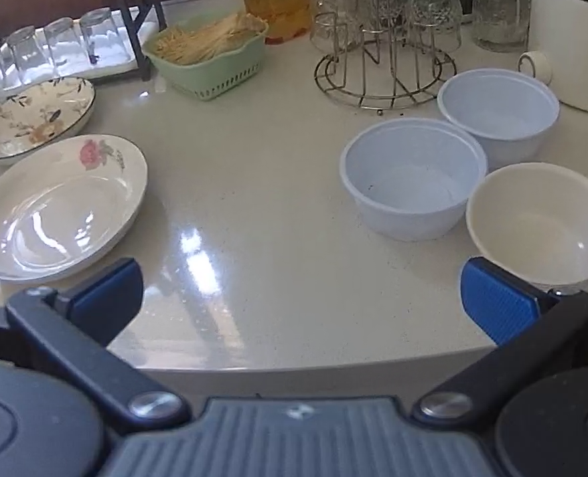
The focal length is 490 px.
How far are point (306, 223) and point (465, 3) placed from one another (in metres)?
0.411

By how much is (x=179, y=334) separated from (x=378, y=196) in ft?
0.662

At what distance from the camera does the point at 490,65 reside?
1.764ft

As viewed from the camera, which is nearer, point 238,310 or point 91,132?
point 238,310

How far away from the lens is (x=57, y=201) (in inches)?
18.41

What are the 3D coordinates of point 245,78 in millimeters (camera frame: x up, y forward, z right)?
(193, 578, -60)

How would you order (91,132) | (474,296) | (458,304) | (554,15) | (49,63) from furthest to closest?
1. (49,63)
2. (91,132)
3. (554,15)
4. (458,304)
5. (474,296)

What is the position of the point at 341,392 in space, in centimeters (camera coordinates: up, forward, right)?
(-10.9, 33.6, 3.3)

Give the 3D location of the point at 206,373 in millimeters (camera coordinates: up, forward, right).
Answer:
(-96, 334, -60)

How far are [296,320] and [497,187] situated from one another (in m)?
0.179

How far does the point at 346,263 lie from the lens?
38.2cm

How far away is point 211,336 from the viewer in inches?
13.90

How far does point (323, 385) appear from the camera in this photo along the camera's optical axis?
0.334 metres

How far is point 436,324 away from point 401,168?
0.523 ft

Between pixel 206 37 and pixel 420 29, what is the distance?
0.248 m

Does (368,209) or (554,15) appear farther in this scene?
(554,15)

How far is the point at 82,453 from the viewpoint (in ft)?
0.161

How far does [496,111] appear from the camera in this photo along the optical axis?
18.23 inches

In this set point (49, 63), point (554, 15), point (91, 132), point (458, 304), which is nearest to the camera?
point (458, 304)

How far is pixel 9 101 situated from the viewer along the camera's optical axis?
1.966 ft

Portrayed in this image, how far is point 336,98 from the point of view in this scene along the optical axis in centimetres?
53.3

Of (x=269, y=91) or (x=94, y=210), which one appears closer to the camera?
(x=94, y=210)
